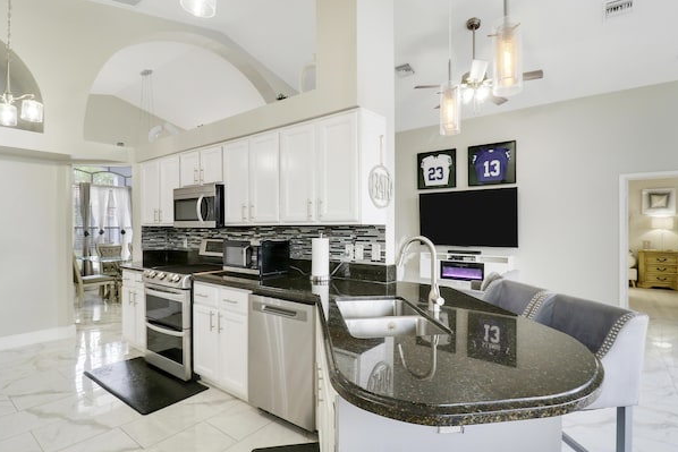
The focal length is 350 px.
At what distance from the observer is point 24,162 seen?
4.28 meters

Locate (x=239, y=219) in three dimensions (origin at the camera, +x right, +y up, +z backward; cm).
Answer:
(-94, 6, -334)

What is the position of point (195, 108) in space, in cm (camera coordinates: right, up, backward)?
(-281, 232, -694)

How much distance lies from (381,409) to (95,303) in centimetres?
736

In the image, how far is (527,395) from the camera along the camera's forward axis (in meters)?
0.78

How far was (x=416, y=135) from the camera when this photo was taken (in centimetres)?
670

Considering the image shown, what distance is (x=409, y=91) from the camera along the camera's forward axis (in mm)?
5558

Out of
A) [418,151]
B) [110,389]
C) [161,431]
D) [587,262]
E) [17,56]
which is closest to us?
[161,431]

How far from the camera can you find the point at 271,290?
2.36 metres

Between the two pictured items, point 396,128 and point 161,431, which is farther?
point 396,128

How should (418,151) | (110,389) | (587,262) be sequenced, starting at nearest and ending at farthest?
1. (110,389)
2. (587,262)
3. (418,151)

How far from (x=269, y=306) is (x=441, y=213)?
4.59 m

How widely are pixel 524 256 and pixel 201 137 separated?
16.3ft

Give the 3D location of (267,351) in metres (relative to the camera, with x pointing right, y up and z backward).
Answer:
(-0.49, -0.87, -2.39)

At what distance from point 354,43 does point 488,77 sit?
7.30ft

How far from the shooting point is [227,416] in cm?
253

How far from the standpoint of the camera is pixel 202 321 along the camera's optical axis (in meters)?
2.94

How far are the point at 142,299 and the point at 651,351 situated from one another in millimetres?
5442

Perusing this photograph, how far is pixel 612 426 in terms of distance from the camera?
2.27 m

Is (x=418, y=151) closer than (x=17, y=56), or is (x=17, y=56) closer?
(x=17, y=56)

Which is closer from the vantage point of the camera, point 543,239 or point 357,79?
point 357,79

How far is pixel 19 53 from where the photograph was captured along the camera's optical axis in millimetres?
3655

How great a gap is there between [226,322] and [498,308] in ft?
6.55
